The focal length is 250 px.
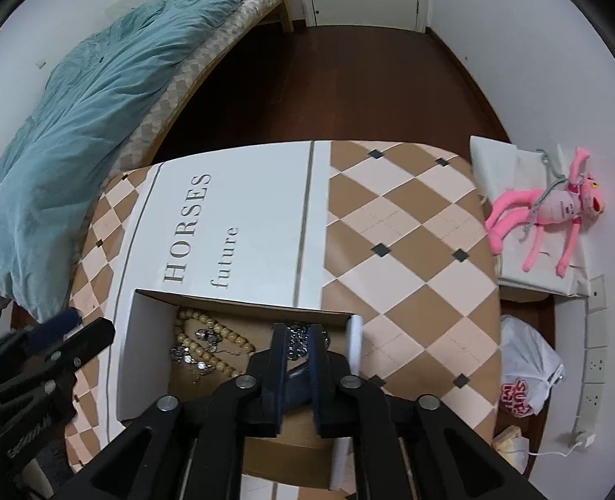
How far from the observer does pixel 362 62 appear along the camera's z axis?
1119 mm

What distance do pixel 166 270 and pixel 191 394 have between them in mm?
138

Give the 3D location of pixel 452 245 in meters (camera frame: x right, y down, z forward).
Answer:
(0.145, -0.007, 0.226)

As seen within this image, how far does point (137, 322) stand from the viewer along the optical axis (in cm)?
17.1

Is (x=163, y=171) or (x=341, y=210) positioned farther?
(x=163, y=171)

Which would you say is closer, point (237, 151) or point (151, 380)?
point (151, 380)

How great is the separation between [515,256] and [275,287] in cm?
55.3

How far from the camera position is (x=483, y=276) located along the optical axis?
20.9 cm

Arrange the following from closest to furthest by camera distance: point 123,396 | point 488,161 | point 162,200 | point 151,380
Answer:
point 123,396
point 151,380
point 162,200
point 488,161

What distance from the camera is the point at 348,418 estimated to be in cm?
6.1

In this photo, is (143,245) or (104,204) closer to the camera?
(143,245)

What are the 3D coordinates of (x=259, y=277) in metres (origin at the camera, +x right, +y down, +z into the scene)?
(-0.046, 0.026, 0.238)

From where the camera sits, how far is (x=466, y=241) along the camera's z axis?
22.5cm

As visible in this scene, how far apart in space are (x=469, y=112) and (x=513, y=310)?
3.021 feet

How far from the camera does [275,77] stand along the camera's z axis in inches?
44.32

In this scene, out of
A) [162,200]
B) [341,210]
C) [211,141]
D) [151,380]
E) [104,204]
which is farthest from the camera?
[211,141]

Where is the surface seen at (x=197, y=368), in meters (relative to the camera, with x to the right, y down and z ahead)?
(-0.105, 0.112, 0.209)

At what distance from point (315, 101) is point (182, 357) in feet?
3.65

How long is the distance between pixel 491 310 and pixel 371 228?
5.86 inches

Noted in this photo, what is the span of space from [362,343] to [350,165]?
0.621 feet

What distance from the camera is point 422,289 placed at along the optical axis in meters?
0.21

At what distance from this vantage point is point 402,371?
7.46 inches

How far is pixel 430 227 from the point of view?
23.6 cm
